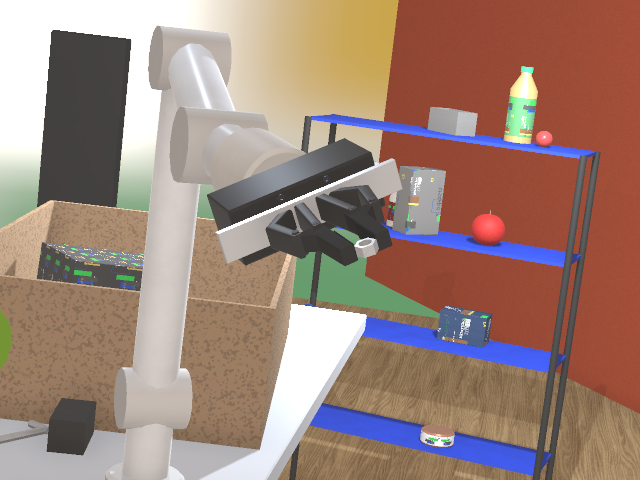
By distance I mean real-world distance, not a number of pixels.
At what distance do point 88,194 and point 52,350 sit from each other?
3.025 meters

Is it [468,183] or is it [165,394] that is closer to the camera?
[165,394]

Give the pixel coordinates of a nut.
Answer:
(366, 247)

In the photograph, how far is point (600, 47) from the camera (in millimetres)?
5255

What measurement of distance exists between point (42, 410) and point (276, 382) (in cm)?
39.6

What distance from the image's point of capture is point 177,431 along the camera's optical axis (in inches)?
62.44

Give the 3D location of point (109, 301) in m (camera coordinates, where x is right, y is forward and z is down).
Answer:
(-0.243, 1.564, 0.071)

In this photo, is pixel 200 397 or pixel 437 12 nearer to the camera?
pixel 200 397

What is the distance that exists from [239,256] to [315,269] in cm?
272.9

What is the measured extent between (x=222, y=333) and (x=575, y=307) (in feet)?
6.486

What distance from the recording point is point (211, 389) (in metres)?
1.577

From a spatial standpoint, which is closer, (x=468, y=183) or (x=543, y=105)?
(x=543, y=105)

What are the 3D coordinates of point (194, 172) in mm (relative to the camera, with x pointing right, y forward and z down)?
(-98, 1059, -53)

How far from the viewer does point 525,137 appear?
130.65 inches

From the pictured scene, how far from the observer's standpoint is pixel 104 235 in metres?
2.155

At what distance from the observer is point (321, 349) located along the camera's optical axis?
82.57 inches

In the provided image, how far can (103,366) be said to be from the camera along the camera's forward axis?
1.576 meters

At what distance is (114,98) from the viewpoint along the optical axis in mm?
4489
